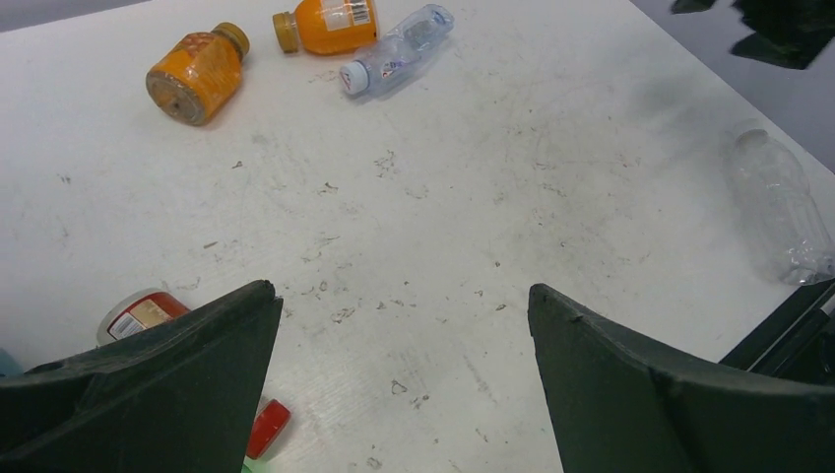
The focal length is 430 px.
In the camera image, which side of the red-capped bottle @ column 143, row 313, left or right, is the one farther from the gripper? Answer in JSON.
Answer: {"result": "left"}
From the camera's view, to sweep the red-capped bottle @ column 143, row 313 away from the gripper, do you sweep to the right? Answer in JSON.
Answer: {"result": "no"}
Sweeping a ruler's edge bottom-to-top across the picture, which object does it meet first, the red-capped bottle @ column 143, row 313 or the loose red cap @ column 268, row 429? Answer in JSON.
Answer: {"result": "the loose red cap"}
